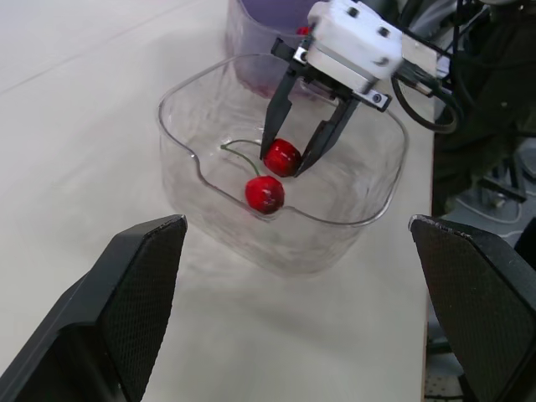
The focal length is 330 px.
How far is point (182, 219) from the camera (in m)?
0.100
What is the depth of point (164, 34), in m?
0.416
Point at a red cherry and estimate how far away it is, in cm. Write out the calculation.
Pixel: (265, 193)
Edges: (245, 195), (284, 195)
Apparent size = 284 - 245 = 39 px
Physical size ≈ 3.0 cm
Distance from the camera = focal length · physical size / apparent size = 330 · 3.0 / 39 = 25.4 cm
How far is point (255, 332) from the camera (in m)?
0.205
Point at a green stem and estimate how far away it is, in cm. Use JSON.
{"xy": [224, 146], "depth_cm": 30.6}
